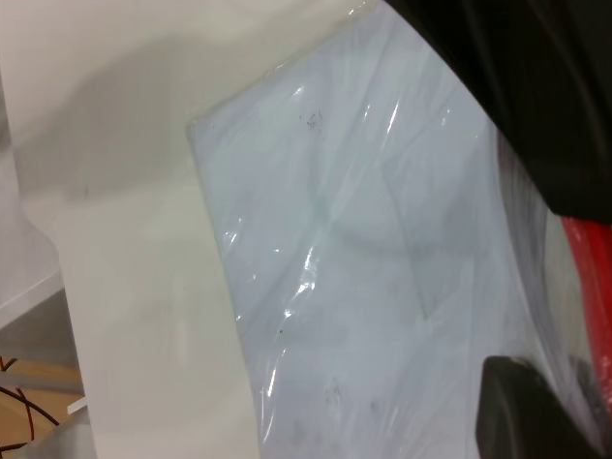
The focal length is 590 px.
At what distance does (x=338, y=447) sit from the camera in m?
0.277

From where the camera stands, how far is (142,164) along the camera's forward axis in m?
0.399

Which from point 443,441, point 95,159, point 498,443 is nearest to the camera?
point 498,443

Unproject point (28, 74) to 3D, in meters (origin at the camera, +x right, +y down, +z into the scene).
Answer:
(-0.231, -0.130, 0.495)

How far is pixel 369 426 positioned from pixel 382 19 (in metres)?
0.224

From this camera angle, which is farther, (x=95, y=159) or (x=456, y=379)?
(x=95, y=159)

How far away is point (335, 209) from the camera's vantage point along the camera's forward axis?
12.53 inches

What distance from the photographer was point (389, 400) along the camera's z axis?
0.895ft

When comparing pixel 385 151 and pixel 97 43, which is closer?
pixel 385 151

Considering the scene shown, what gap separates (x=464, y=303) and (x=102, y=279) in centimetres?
23.4

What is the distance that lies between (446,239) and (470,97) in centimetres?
7.7

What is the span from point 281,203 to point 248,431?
124 millimetres

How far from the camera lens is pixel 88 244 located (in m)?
0.398

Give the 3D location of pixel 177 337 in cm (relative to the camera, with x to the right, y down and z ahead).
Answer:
(-7.4, 6.3, 34.1)

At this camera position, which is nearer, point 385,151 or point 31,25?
point 385,151

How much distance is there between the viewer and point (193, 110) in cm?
39.2

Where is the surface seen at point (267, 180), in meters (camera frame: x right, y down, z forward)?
(-0.022, -0.029, 0.345)

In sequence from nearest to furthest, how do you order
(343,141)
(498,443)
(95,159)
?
(498,443), (343,141), (95,159)

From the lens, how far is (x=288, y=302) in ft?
1.027

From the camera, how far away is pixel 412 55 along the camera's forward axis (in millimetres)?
326

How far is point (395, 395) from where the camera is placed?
0.272m

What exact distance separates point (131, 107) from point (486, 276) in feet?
0.919

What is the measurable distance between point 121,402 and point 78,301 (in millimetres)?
79
